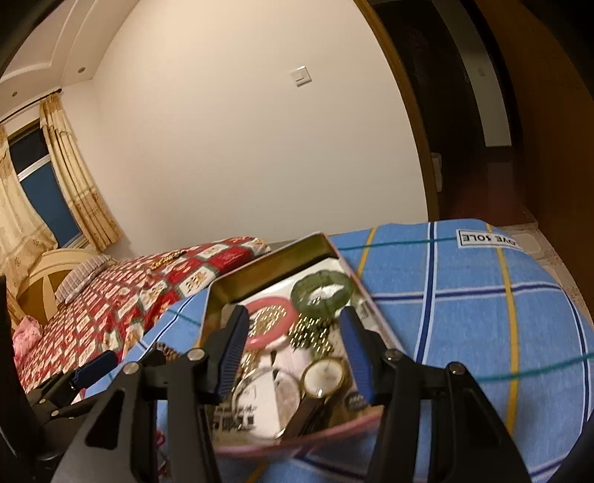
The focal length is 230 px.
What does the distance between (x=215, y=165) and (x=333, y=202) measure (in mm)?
820

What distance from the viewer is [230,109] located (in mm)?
1126

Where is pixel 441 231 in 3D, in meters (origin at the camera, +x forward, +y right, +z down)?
(0.223, 0.176, -0.027)

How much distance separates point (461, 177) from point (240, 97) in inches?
80.54

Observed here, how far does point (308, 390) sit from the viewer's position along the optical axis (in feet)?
0.48

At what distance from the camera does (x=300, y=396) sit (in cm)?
15.3

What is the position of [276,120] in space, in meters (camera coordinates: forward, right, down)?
(1.085, -0.073, -0.727)

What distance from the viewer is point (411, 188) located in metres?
1.04

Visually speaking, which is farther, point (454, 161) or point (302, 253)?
point (454, 161)

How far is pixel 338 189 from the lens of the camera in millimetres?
1209

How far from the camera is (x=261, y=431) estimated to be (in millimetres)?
135

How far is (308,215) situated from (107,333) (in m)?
1.22

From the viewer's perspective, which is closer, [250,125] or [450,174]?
[250,125]

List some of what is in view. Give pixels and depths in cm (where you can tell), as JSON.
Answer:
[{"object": "gold chain", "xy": [167, 258]}, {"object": "pink bangle", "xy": [273, 323]}, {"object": "blue cloth", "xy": [464, 308], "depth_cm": 14.3}, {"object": "open pink tin", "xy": [267, 266], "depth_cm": 26.7}, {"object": "green bead bracelet", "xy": [321, 292]}, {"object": "gold watch", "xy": [323, 377], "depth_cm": 15.0}]

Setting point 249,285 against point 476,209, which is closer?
point 249,285

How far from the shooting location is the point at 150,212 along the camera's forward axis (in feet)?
6.56

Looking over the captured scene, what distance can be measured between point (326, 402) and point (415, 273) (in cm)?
14.6

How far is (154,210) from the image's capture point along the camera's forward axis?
194.4 centimetres
